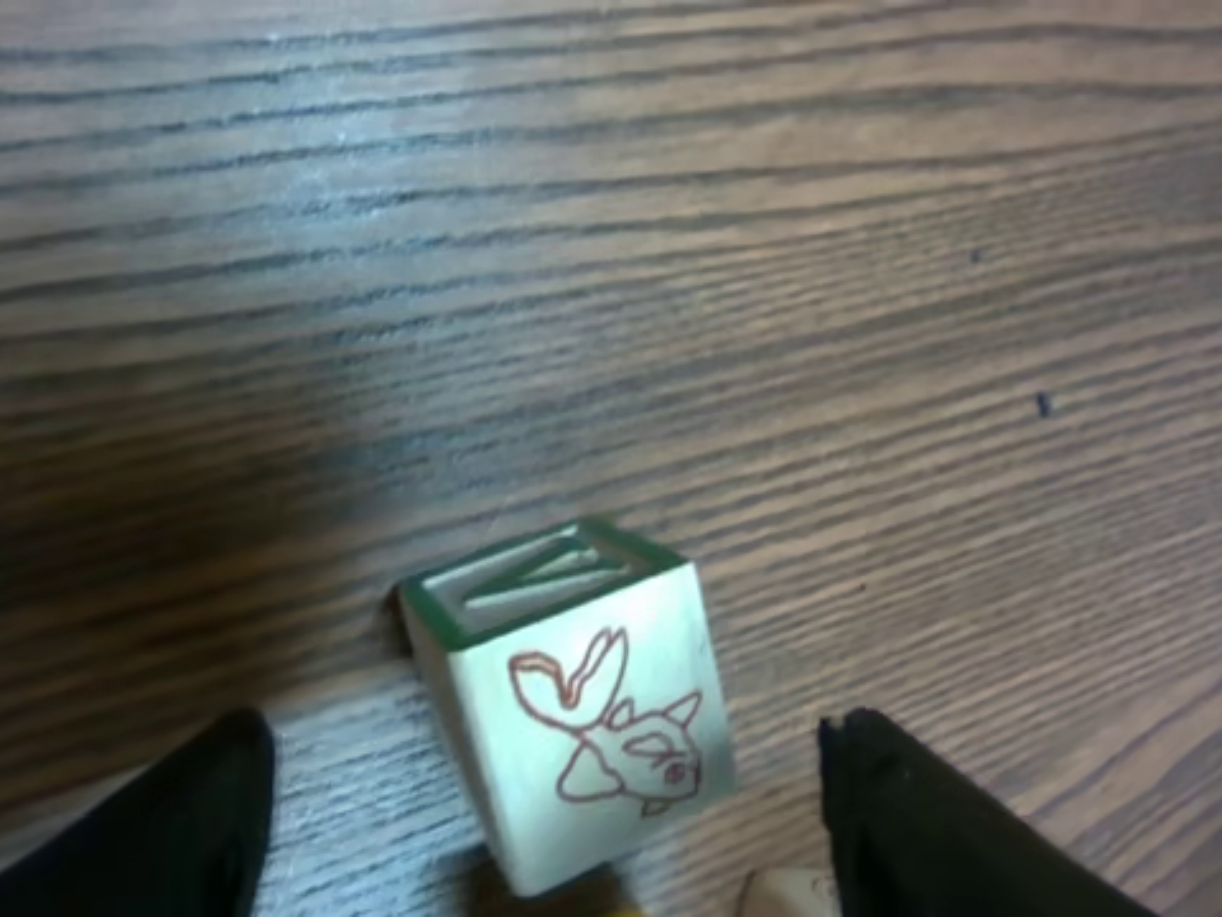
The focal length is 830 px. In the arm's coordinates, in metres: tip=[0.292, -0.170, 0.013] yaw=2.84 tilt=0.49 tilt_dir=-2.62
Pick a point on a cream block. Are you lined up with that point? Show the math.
Cream block: pixel (579, 727)
Going straight down, the gripper lands at: (533, 753)
Offset right in the image ≈ 0.004 m
Offset up in the image ≈ 0.005 m
Image right, in the arm's axes = (cos(yaw), sin(yaw)) = (cos(2.84), sin(2.84)) = (-0.955, 0.297)
Image up, in the arm's axes = (-sin(yaw), cos(yaw)) = (-0.297, -0.955)
Move = offset right * image right + offset up * image up = 0.004 * (-0.955, 0.297) + 0.005 * (-0.297, -0.955) = (-0.005, -0.004) m
Goal = tip + move = (0.292, -0.170) + (-0.005, -0.004) = (0.287, -0.174) m
Distance to move = sqrt((-0.005)^2 + (-0.004)^2) = 0.006 m
Lined up (within 0.02 m)? 0.006 < 0.02, so yes
